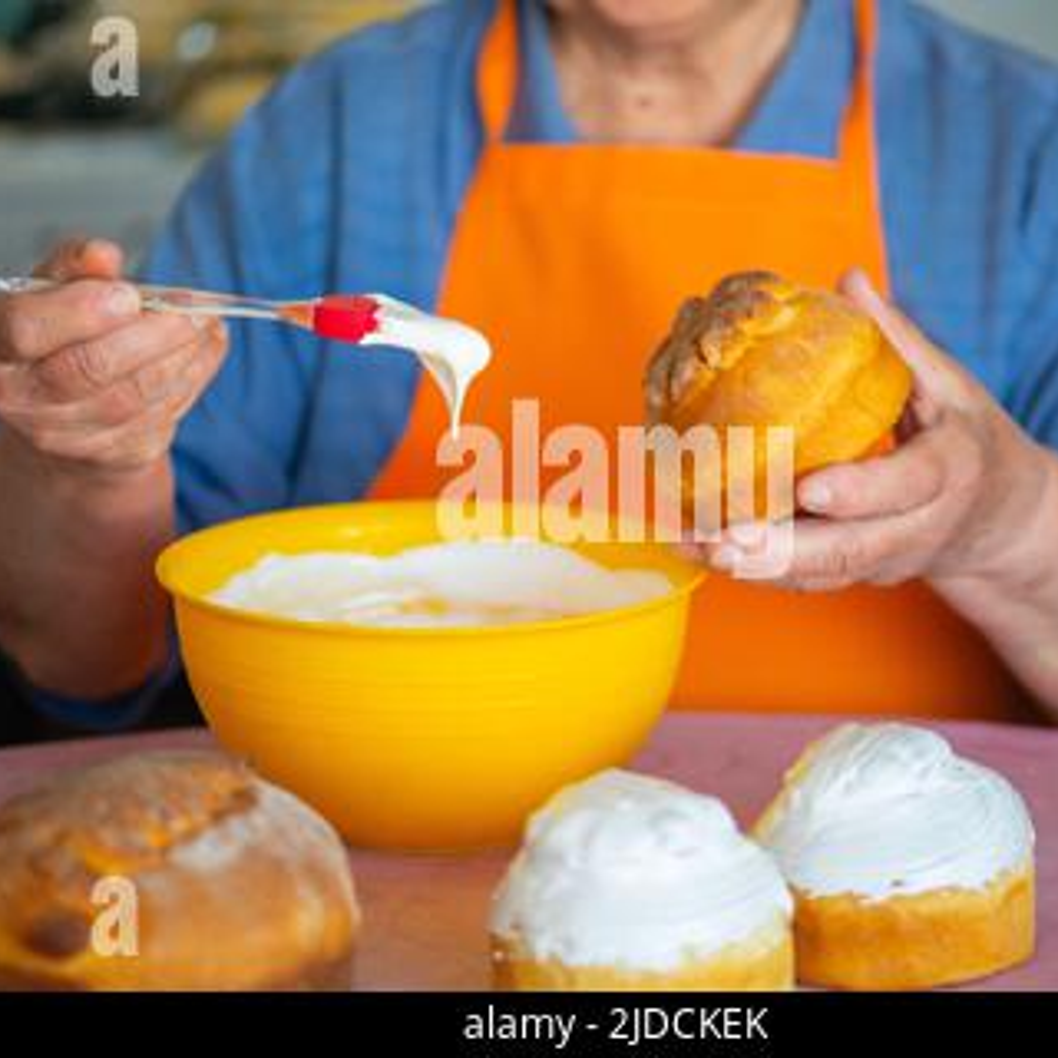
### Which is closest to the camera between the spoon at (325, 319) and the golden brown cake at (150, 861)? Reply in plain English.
Of the spoon at (325, 319) and the golden brown cake at (150, 861), the camera is closer to the golden brown cake.

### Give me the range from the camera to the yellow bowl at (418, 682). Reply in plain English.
The camera sees the yellow bowl at (418, 682) at a depth of 157 centimetres.

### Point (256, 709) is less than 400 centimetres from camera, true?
Yes

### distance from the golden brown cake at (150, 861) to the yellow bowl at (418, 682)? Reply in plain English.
The estimated distance from the yellow bowl at (418, 682) to the golden brown cake at (150, 861) is 22 centimetres.

